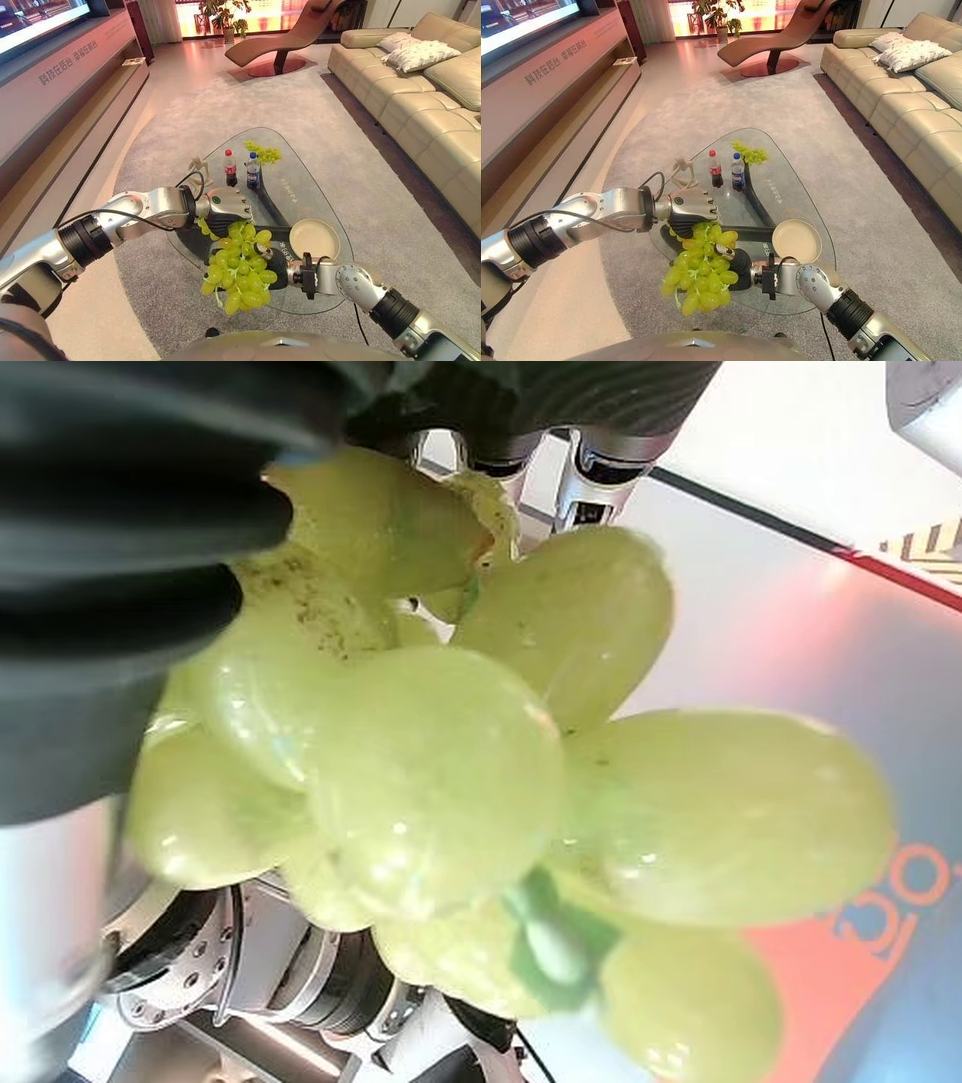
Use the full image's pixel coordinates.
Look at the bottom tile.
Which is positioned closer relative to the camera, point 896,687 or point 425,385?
point 425,385

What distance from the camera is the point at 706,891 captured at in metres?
0.074

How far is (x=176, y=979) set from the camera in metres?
0.187

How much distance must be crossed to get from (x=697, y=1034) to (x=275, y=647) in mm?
74

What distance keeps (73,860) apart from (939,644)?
1734mm

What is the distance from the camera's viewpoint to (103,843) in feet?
0.251

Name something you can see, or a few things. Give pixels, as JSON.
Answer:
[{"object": "grapes", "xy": [483, 763]}]

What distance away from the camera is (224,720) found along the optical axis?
73 millimetres

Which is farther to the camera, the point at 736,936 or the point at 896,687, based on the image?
the point at 896,687

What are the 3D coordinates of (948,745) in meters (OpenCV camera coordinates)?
(1.051, 0.055, 1.388)

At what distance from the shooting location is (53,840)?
6.8cm

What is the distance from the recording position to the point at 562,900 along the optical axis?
8.5cm

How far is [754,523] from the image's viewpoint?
56.06 inches

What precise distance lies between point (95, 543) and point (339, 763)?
33mm

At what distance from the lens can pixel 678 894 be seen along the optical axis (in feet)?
0.250

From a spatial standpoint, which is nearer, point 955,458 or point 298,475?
point 298,475

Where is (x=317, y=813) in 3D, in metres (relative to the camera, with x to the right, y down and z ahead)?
(-0.021, 0.012, 0.071)

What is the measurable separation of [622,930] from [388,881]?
0.123 ft
